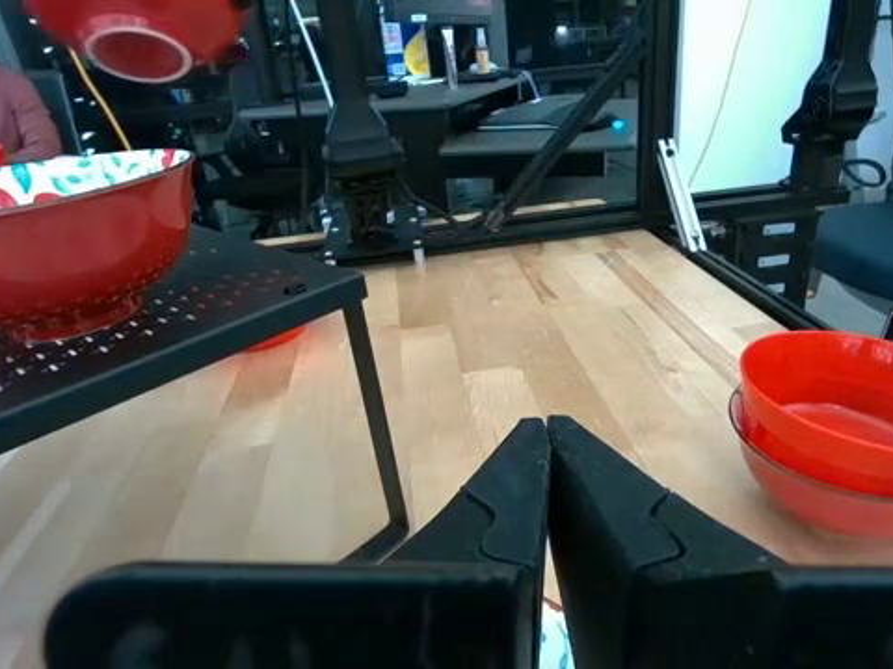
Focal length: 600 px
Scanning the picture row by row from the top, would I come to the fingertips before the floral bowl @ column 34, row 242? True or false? False.
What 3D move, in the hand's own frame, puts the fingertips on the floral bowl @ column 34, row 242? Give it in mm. 156 mm left / 20 mm up / 91 mm forward.
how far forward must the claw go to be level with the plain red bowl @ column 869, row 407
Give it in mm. 208 mm.
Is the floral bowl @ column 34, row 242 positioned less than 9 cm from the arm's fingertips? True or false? False.
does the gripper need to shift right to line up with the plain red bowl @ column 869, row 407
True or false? True.
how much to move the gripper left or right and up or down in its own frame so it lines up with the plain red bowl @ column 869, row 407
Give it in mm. 201 mm right / 95 mm down.
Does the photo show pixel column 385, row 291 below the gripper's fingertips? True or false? False.
